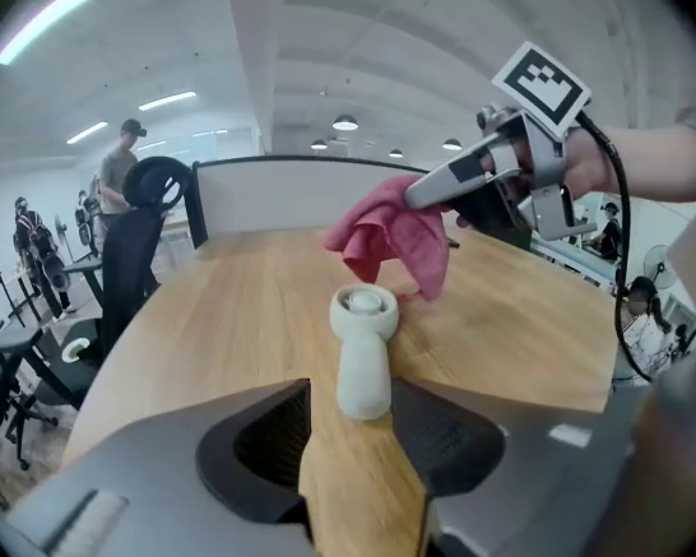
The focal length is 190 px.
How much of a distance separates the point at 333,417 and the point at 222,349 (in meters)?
0.141

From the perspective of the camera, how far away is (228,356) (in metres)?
0.175

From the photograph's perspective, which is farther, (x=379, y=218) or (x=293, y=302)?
(x=293, y=302)

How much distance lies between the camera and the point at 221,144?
153.27 inches

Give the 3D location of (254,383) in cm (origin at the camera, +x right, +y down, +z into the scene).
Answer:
(-8.6, 9.5, 15.2)

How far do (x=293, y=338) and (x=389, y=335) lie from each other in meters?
0.105

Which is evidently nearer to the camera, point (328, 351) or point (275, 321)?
point (328, 351)

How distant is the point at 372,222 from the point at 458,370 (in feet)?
0.566

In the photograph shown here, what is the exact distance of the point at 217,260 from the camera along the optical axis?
0.400 meters

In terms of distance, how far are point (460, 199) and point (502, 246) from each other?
71.1cm

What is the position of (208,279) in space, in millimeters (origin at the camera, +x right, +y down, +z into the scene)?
(-262, 0, 318)

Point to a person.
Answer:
(120, 170)

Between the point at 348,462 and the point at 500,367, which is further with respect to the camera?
the point at 500,367

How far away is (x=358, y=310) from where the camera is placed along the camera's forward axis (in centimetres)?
19.1

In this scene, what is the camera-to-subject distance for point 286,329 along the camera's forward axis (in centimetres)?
21.8

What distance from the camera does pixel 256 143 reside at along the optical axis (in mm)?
4000

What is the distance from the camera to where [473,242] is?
650 mm

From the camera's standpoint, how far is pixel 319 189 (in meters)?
0.661
